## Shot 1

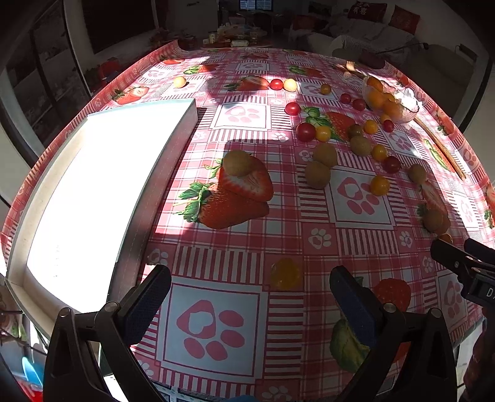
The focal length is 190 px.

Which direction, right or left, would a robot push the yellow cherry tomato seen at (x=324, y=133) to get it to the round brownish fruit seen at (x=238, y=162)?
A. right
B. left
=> B.
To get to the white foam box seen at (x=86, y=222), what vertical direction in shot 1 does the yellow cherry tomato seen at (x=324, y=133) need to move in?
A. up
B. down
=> B.
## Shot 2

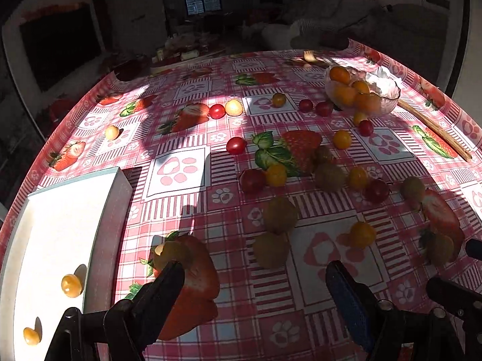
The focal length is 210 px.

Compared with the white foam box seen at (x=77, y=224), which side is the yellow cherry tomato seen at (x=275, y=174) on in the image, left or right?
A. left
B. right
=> B.
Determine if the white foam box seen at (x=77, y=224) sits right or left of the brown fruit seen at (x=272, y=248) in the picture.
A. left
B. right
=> A.
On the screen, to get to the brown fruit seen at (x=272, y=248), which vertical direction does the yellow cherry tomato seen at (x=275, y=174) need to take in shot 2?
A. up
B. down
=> B.
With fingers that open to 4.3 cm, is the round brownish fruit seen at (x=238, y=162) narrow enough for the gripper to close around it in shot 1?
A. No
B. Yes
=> B.
